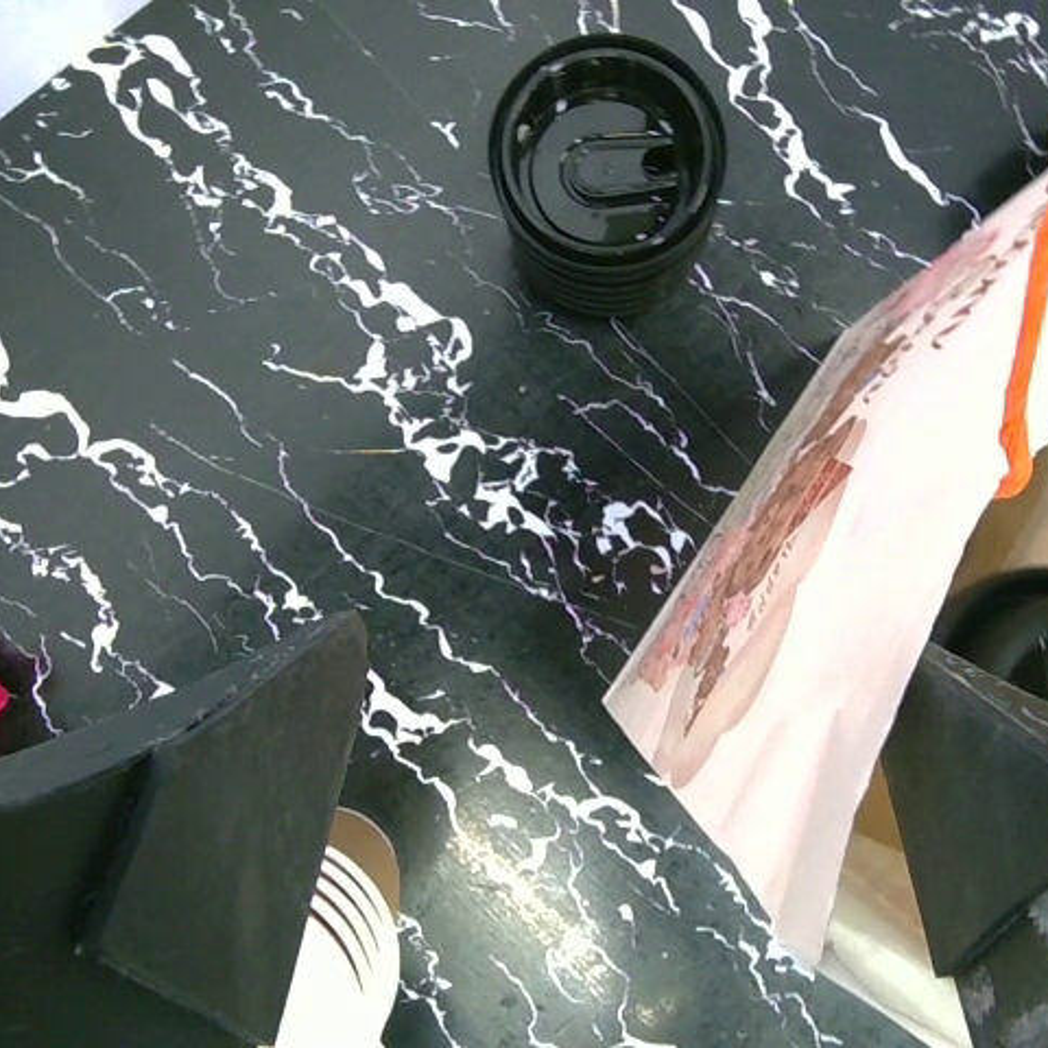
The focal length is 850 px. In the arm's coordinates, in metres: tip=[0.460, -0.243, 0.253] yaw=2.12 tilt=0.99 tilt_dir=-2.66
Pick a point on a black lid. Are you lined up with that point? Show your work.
Black lid: at (605, 129)
Going straight down, the gripper lands at: (566, 635)
Gap right in the picture: about 0.008 m
Gap up in the picture: about 0.199 m
Picture right, in the arm's axes = (cos(yaw), sin(yaw)) = (cos(2.12), sin(2.12)) = (-0.522, 0.853)
Picture up, in the arm's axes = (-sin(yaw), cos(yaw)) = (-0.853, -0.522)
Move = gap right * picture right + gap up * picture up = 0.008 * (-0.522, 0.853) + 0.199 * (-0.853, -0.522) = (-0.174, -0.097) m
Goal = tip + move = (0.460, -0.243) + (-0.174, -0.097) = (0.286, -0.340) m
Length of the move = sqrt((-0.174)^2 + (-0.097)^2) = 0.199 m
Lined up (within 0.02 m)? 0.199 >= 0.02, so no
